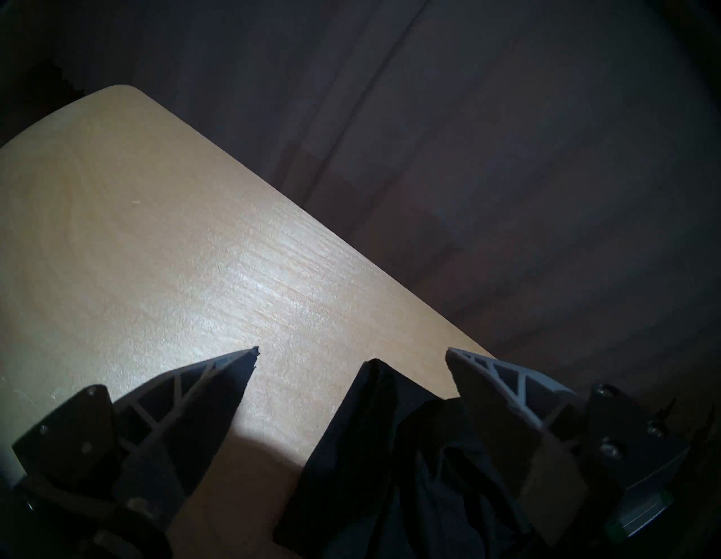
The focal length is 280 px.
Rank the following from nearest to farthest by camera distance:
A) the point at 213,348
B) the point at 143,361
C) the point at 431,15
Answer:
the point at 143,361, the point at 213,348, the point at 431,15

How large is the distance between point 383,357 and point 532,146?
25.67 inches

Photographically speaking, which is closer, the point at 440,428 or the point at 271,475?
the point at 271,475

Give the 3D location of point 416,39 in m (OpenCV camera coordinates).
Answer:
(0.127, -0.504, 0.506)

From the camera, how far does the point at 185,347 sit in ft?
0.439

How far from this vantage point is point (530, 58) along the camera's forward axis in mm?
461

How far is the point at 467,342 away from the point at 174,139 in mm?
306

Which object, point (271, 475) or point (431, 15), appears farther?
point (431, 15)

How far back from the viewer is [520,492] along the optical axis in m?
0.061

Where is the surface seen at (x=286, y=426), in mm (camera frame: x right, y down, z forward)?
(-37, 79, 140)

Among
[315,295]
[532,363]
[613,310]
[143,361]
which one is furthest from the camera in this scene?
[532,363]

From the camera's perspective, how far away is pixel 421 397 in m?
0.177

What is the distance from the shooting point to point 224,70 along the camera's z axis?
0.671 meters

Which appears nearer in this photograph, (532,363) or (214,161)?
(214,161)

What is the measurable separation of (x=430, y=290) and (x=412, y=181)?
403 millimetres

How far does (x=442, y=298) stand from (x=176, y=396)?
97.3cm

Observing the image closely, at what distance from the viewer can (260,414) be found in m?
0.137

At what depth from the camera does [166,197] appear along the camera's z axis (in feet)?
0.550

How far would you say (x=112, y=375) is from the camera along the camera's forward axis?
0.359 ft

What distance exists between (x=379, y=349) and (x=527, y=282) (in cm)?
79.4

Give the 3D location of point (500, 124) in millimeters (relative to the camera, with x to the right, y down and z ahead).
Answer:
(327, -347, 570)

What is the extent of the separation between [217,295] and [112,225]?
76 millimetres

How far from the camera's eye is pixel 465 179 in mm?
680
